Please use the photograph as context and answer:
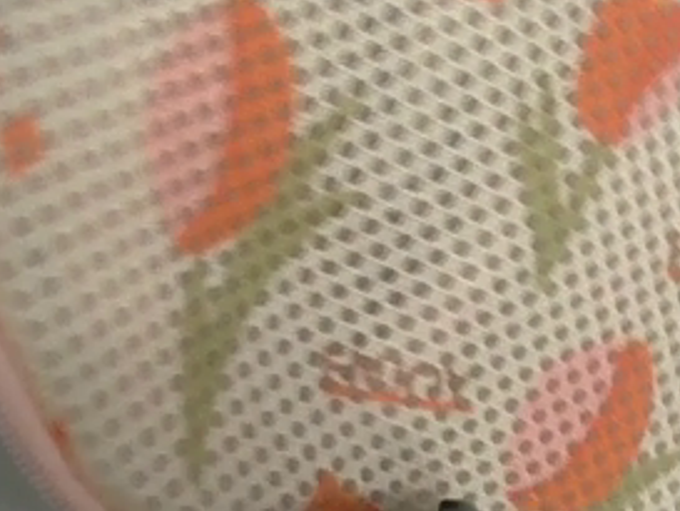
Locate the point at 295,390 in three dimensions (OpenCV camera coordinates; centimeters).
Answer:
(-0.5, 1.6, 13.0)

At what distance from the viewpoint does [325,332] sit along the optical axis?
0.430ft

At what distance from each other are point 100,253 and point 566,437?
0.07m

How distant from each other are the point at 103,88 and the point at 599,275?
7.2 cm

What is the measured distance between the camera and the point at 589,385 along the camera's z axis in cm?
15.0

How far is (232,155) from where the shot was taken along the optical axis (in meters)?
0.13

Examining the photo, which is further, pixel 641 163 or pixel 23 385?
pixel 641 163

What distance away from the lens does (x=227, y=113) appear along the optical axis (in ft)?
0.41

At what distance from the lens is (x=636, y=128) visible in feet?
0.50

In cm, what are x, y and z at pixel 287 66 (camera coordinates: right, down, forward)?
(-0.6, -2.1, 12.8)

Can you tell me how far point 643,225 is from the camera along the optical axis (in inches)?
6.03

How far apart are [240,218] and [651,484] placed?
7.6 cm

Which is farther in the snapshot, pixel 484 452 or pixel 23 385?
pixel 484 452

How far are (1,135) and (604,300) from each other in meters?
0.08

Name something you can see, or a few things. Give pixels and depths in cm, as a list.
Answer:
- bag (476, 158): 14.0 cm

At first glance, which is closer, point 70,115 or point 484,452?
point 70,115

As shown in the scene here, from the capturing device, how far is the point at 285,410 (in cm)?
12.9

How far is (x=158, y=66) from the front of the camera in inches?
4.76
